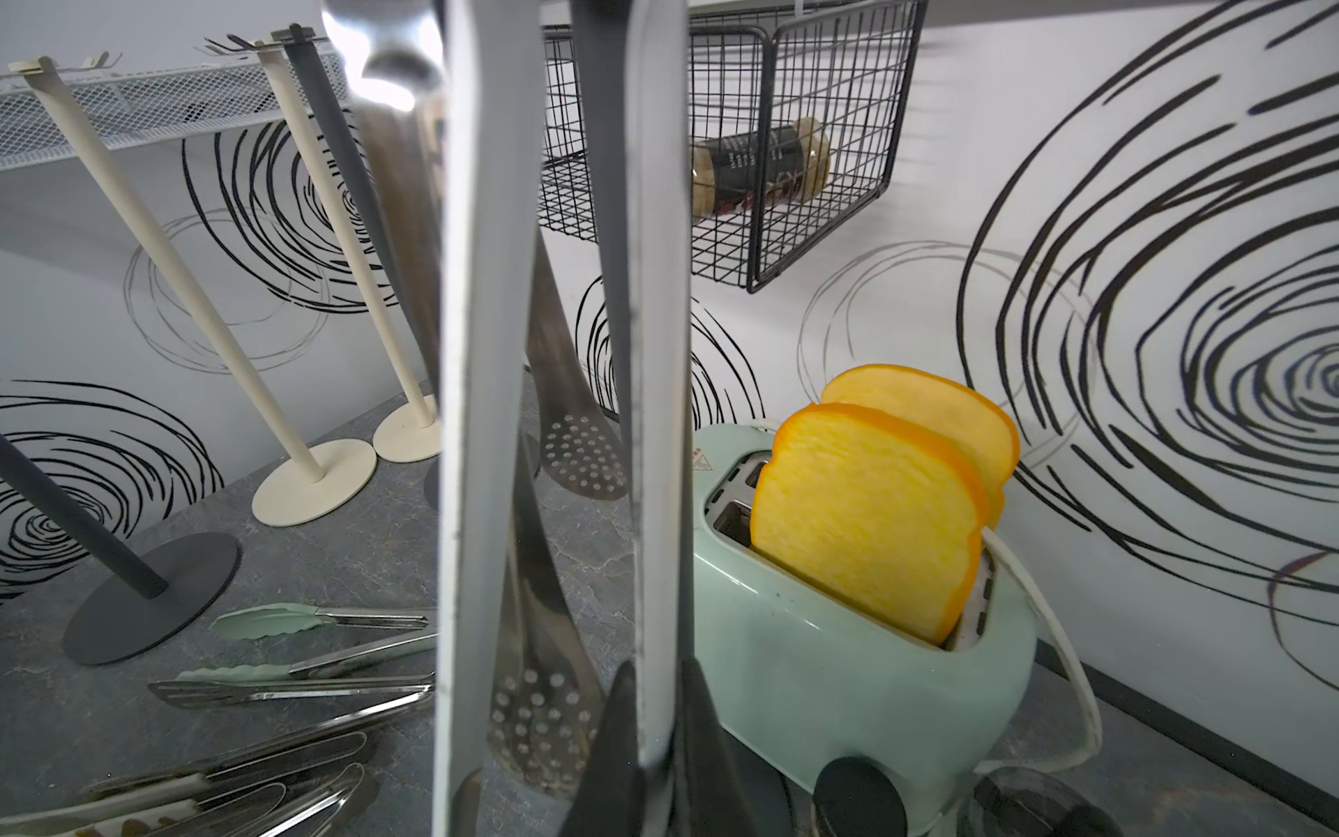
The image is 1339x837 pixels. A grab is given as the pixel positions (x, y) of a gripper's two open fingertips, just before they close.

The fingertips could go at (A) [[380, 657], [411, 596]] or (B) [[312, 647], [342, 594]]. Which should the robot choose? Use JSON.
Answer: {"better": "B", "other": "slips"}

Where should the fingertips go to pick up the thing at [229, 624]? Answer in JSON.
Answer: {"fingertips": [[305, 642], [322, 598]]}

